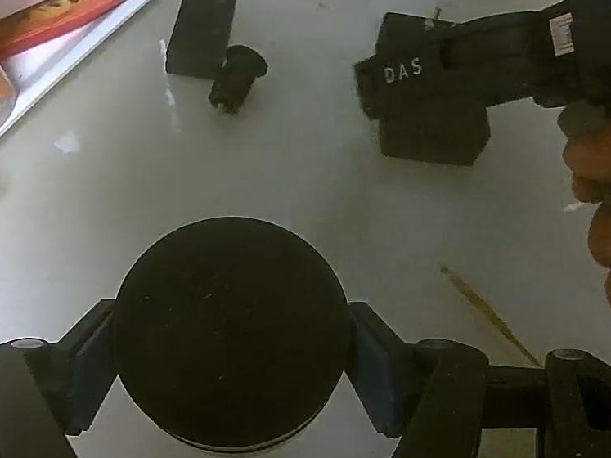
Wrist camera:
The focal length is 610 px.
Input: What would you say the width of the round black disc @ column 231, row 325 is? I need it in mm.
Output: 54 mm or so.
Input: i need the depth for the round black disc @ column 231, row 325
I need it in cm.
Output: It's about 13.2 cm away.
